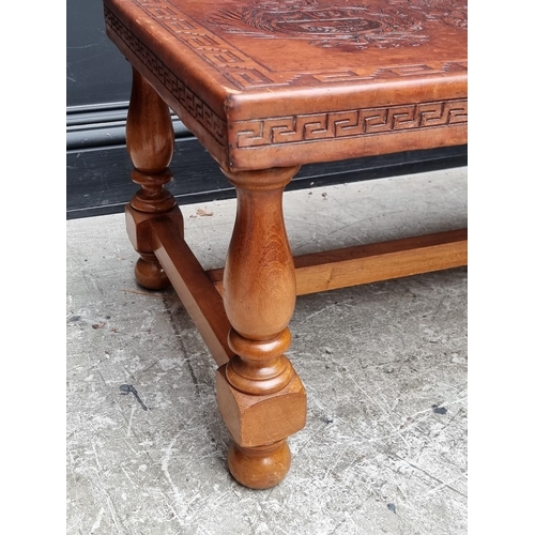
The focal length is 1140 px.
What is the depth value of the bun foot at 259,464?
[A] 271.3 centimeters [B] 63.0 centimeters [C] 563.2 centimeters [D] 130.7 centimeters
D
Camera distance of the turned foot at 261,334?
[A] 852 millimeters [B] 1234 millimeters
B
